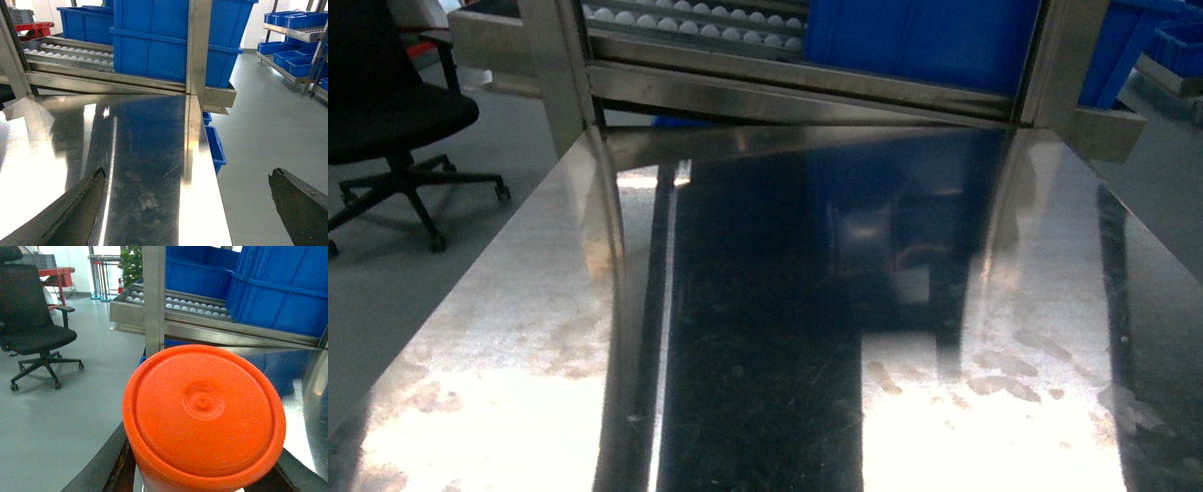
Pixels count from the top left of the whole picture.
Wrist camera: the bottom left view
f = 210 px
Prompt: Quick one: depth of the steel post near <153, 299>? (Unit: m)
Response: Depth: 0.642 m.

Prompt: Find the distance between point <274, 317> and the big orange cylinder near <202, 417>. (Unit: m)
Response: 0.830 m or so.

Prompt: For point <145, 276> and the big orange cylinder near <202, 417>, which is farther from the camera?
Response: Point <145, 276> lies farther out.

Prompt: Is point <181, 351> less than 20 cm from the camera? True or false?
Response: true

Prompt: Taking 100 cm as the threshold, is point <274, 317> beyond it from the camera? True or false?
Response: false

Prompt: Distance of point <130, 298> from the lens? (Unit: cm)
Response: About 91.5 cm from the camera.

